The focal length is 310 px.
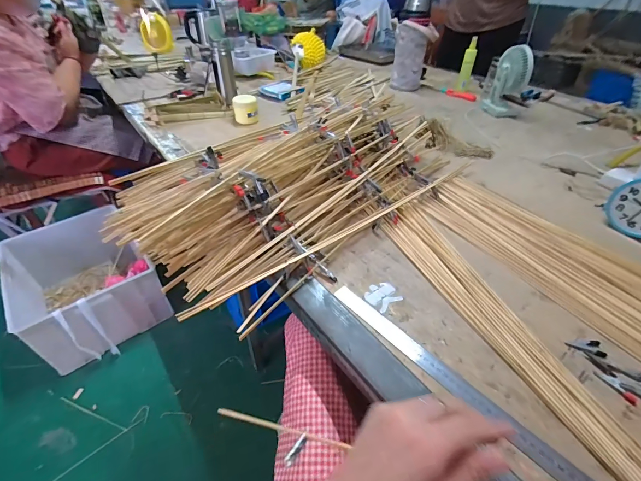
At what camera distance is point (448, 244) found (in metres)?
0.615

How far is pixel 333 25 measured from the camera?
204.6 cm

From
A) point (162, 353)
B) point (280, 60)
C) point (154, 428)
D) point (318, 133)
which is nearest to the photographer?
point (318, 133)

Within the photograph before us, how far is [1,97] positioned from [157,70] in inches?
25.14

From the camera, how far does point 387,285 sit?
53.7 centimetres

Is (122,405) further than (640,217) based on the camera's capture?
Yes

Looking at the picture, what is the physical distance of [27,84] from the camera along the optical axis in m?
1.009

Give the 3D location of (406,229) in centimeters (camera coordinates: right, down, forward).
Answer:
(17.9, -2.2, 64.7)

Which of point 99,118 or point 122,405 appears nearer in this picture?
point 122,405

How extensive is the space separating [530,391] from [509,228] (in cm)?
34.1

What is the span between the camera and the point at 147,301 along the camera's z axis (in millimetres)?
1159

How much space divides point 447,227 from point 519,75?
755 millimetres

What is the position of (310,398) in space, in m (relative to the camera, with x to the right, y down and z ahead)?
(-0.015, 0.247, 0.488)

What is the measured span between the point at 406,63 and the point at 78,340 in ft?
5.156

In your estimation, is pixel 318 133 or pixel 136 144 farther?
pixel 136 144

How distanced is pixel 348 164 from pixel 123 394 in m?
1.040

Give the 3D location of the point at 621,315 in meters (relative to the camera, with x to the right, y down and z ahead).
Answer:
(0.473, 0.118, 0.491)

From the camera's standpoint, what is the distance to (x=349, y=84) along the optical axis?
4.750 feet

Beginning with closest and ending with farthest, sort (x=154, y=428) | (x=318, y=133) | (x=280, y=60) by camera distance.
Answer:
1. (x=318, y=133)
2. (x=154, y=428)
3. (x=280, y=60)

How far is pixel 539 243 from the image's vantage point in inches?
23.81

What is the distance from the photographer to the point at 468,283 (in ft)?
1.748

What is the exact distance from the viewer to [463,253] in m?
0.603

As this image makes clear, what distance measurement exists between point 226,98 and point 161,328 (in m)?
0.920
